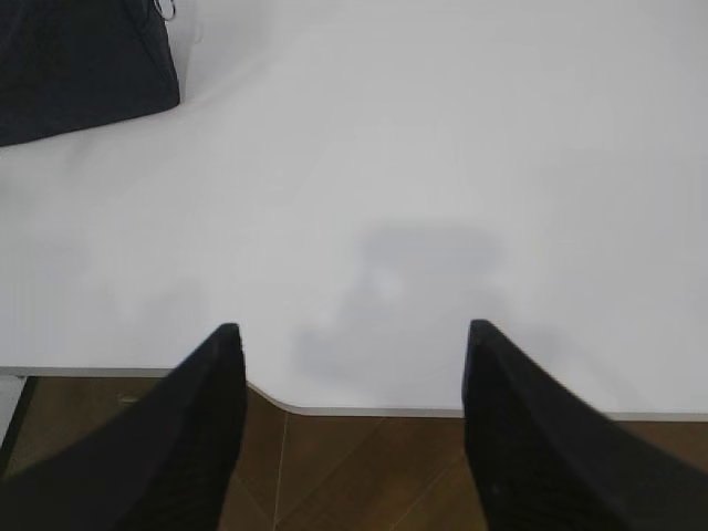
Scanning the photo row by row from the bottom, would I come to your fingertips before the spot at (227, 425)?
No.
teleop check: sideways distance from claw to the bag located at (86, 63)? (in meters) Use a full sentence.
Centering the tool tip on the bag located at (86, 63) calls for a sideways translation of 0.206 meters to the left.
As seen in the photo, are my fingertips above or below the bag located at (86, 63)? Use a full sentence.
The fingertips appear below the bag located at (86, 63) in the photo.
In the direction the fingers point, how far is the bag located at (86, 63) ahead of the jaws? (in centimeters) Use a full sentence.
For the fingertips to be even with the bag located at (86, 63), the arm must advance 36.9 centimeters.
